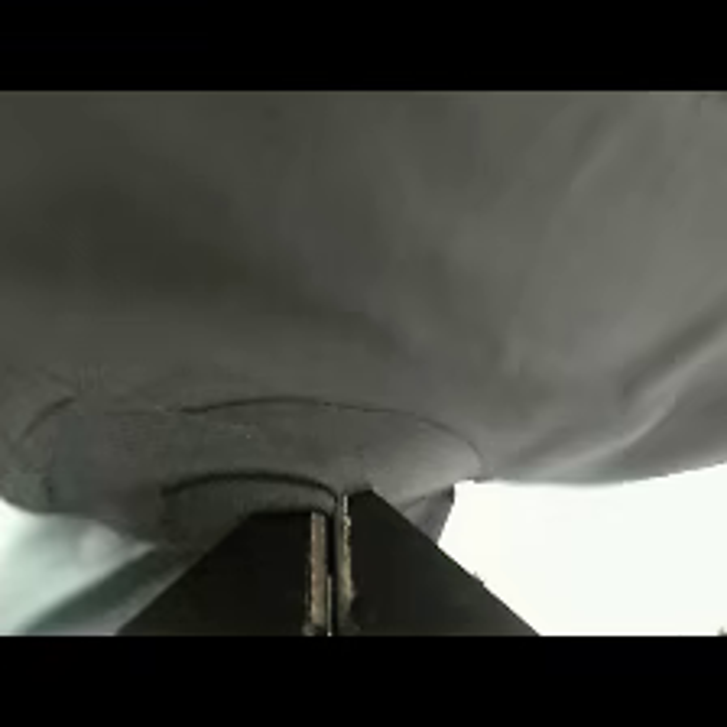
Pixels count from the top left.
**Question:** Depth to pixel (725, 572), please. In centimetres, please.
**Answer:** About 56.3 centimetres

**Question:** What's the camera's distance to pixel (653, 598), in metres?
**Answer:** About 0.508 metres

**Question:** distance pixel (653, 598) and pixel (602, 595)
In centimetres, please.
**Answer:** About 7.4 centimetres

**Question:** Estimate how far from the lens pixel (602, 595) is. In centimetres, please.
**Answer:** About 45.7 centimetres

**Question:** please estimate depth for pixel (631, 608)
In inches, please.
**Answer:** About 19.3 inches

